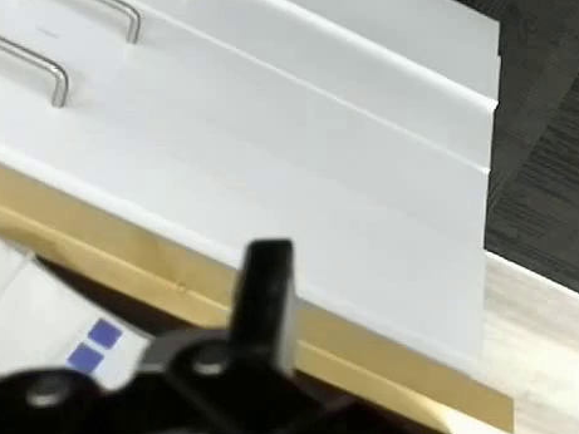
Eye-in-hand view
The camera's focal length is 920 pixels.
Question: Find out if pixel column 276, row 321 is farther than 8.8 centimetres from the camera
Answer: Yep

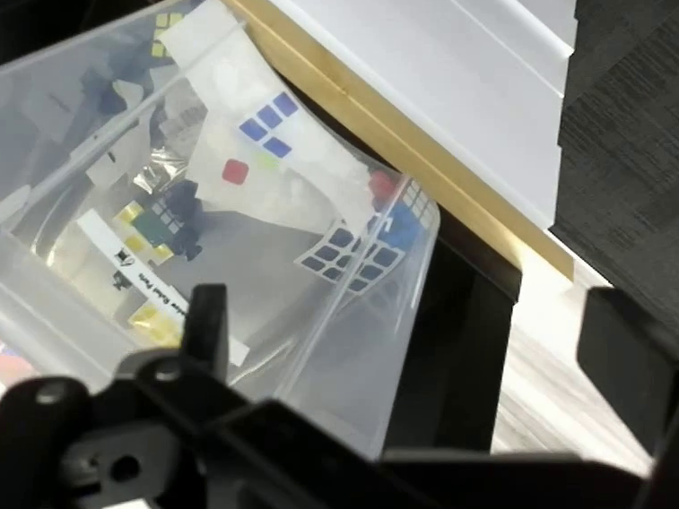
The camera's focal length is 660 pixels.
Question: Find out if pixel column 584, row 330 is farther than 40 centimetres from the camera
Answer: Nope

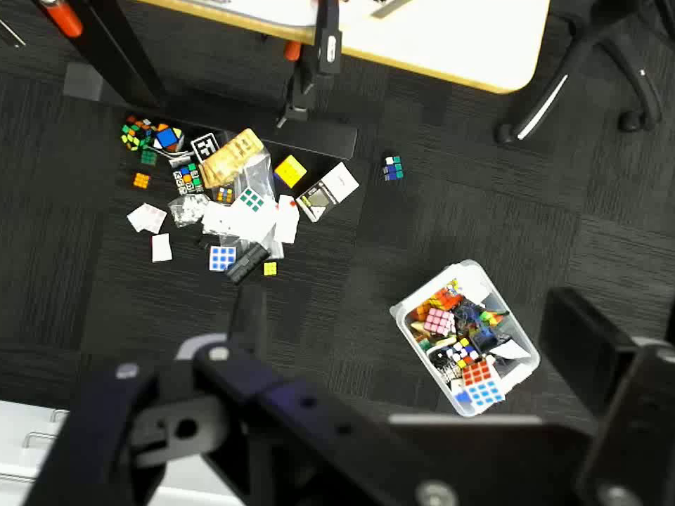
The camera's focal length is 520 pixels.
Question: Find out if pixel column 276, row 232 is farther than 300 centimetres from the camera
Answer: Nope

